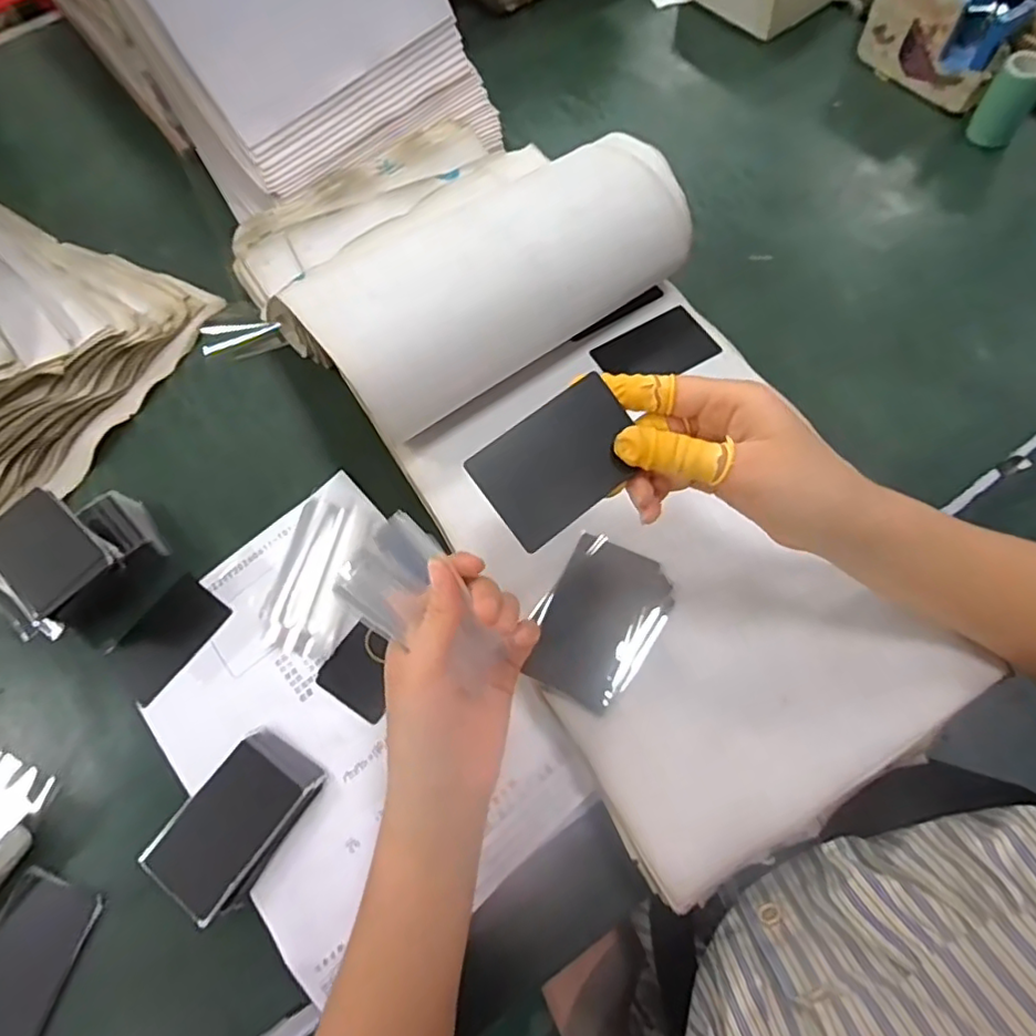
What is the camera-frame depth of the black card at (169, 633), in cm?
45.7
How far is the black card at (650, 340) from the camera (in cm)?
48.3
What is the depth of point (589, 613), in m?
0.39
